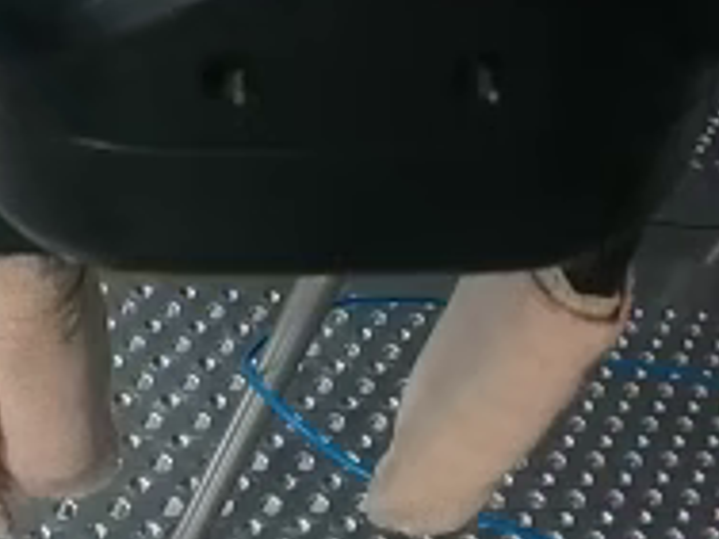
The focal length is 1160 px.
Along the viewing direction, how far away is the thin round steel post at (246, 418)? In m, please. 0.349 meters
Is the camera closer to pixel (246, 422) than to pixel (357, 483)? yes
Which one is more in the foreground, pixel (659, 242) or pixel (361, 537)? pixel (361, 537)
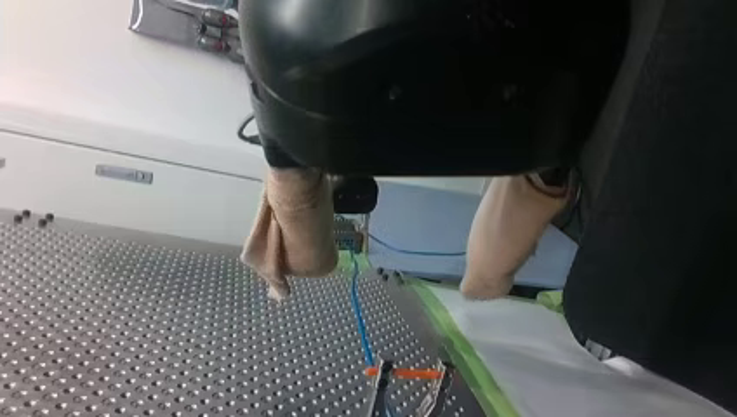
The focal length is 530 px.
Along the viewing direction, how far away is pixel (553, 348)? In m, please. 0.766 meters
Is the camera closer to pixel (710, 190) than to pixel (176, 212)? yes
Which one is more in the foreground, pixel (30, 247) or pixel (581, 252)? pixel (30, 247)
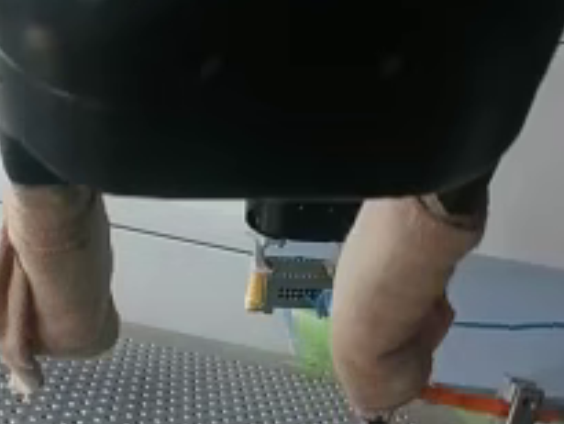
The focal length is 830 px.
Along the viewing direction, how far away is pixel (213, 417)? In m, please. 0.593 meters
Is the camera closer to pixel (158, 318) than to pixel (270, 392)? no
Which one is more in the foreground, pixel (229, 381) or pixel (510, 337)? pixel (229, 381)
